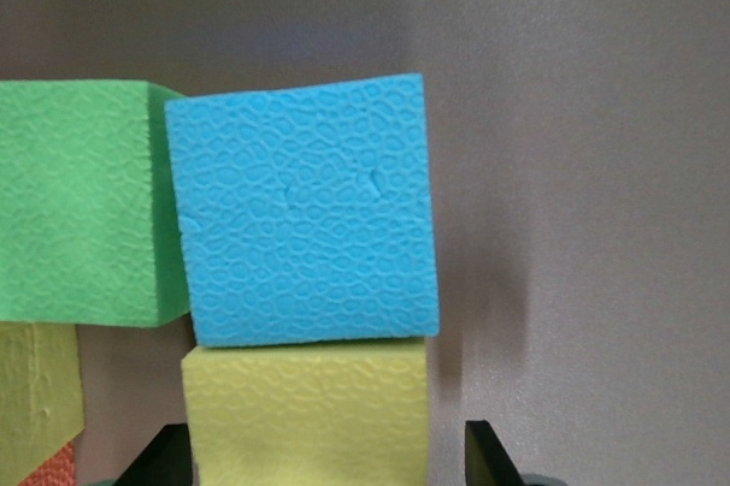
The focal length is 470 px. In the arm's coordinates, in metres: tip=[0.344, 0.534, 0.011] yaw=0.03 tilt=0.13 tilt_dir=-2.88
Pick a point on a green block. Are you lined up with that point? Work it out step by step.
Green block: at (76, 243)
Going straight down, the gripper lands at: (328, 427)
Error right in the picture ≈ -0.050 m
Error up in the picture ≈ 0.071 m
Picture right, in the arm's axes = (cos(yaw), sin(yaw)) = (cos(0.03), sin(0.03)) = (1.000, 0.030)
Picture up, in the arm's axes = (-sin(yaw), cos(yaw)) = (-0.030, 1.000)
Move = error right × picture right + error up × picture up = -0.050 × (1.000, 0.030) + 0.071 × (-0.030, 1.000) = (-0.052, 0.069) m
Goal = tip + move = (0.344, 0.534) + (-0.052, 0.069) = (0.292, 0.603) m
Length of the move = √((-0.052)² + 0.069²) = 0.086 m
Lined up (within 0.02 m)? 0.086 ≥ 0.02, so no
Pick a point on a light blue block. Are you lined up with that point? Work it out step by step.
Light blue block: at (301, 183)
Going straight down, the gripper lands at: (328, 427)
Error right in the picture ≈ 0.005 m, ignoring height (the point only appears left of the landing spot because of the viewpoint)
Error up in the picture ≈ 0.084 m
Picture right, in the arm's axes = (cos(yaw), sin(yaw)) = (cos(0.03), sin(0.03)) = (1.000, 0.030)
Picture up, in the arm's axes = (-sin(yaw), cos(yaw)) = (-0.030, 1.000)
Move = error right × picture right + error up × picture up = 0.005 × (1.000, 0.030) + 0.084 × (-0.030, 1.000) = (0.002, 0.084) m
Goal = tip + move = (0.344, 0.534) + (0.002, 0.084) = (0.346, 0.618) m
Length of the move = √(0.002² + 0.084²) = 0.084 m
Lined up (within 0.02 m)? 0.084 ≥ 0.02, so no
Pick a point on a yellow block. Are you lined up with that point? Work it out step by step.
Yellow block: at (310, 433)
Going straight down, the gripper lands at: (328, 427)
Error right in the picture ≈ 0.006 m, ignoring height (the point only appears left of the landing spot because of the viewpoint)
Error up in the picture ≈ 0.026 m
Picture right, in the arm's axes = (cos(yaw), sin(yaw)) = (cos(0.03), sin(0.03)) = (1.000, 0.030)
Picture up, in the arm's axes = (-sin(yaw), cos(yaw)) = (-0.030, 1.000)
Move = error right × picture right + error up × picture up = 0.006 × (1.000, 0.030) + 0.026 × (-0.030, 1.000) = (0.005, 0.026) m
Goal = tip + move = (0.344, 0.534) + (0.005, 0.026) = (0.349, 0.560) m
Length of the move = √(0.005² + 0.026²) = 0.026 m
Lined up (within 0.02 m)? 0.026 ≥ 0.02, so no
